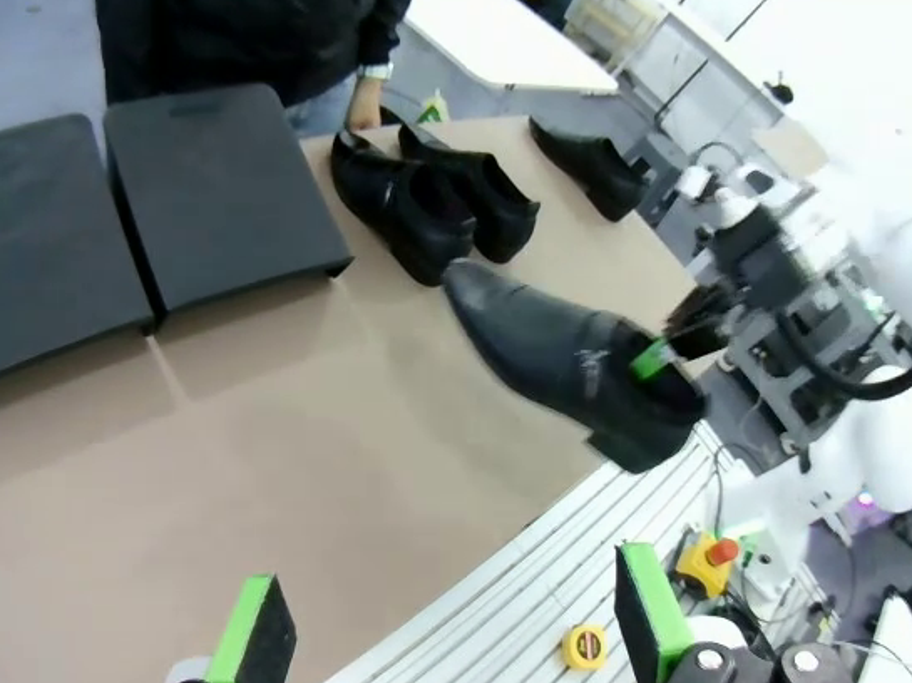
- I need the width of the shoe at (564,355). [cm]
= 9.8
- The shoe at (564,355) — real length? [cm]
= 27.3
- Which is closer to where the photo was taken from, the shoe at (564,355) or the loafer at (591,159)?
= shoe
